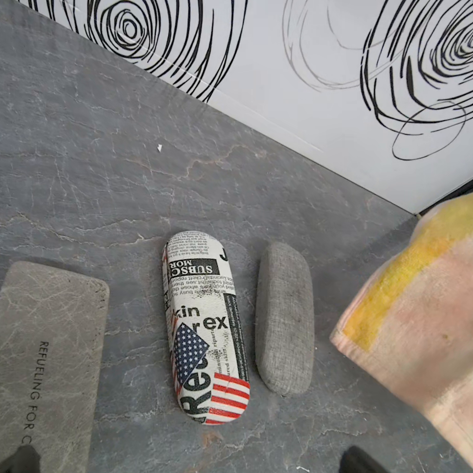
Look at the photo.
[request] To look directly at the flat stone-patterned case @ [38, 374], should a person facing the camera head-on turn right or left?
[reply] right
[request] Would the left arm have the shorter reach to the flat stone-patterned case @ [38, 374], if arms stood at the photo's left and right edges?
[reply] yes
